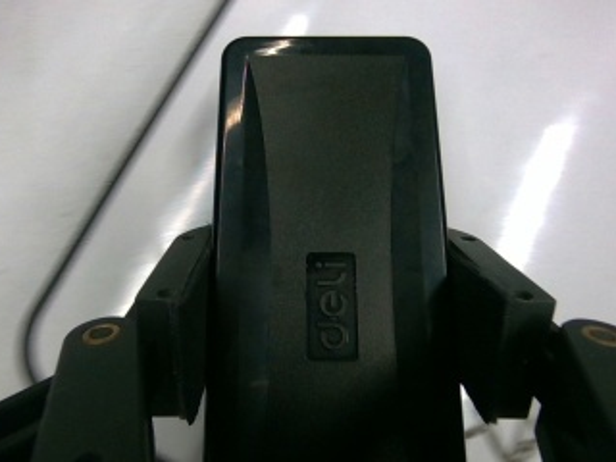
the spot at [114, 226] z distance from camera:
116 millimeters
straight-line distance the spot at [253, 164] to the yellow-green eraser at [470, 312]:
Not in view
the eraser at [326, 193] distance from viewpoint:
80 millimeters
